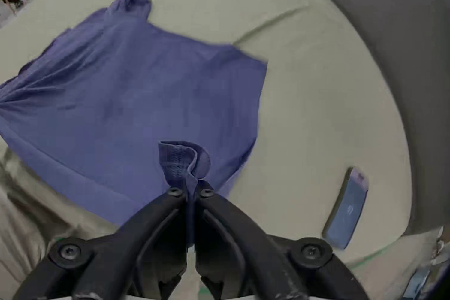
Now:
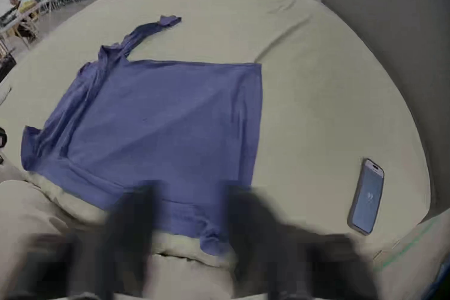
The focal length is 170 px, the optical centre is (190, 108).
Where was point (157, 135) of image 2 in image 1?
[125, 111]
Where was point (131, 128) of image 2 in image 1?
[99, 101]
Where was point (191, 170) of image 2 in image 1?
[157, 154]
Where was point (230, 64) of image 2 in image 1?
[215, 39]
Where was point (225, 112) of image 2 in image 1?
[202, 91]
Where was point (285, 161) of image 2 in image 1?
[264, 154]
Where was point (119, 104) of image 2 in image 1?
[90, 74]
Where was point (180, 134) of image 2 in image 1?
[149, 112]
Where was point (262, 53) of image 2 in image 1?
[253, 33]
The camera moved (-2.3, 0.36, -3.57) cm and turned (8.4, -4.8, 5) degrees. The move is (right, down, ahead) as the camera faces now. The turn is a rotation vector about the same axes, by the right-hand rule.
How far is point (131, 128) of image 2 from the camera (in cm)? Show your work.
Same point in image 1: (99, 101)
Lens distortion: too large to triangulate
Estimated depth ≈ 33.4 cm
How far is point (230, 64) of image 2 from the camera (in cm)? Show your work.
Same point in image 1: (215, 39)
Lens distortion: small
Corrected for the turn = (215, 39) rotated by (-8.4, 4.8, -5) degrees = (223, 63)
Shift in x = 223 − 230 = -7 px, too small to triangulate
Estimated depth ≈ 42.8 cm
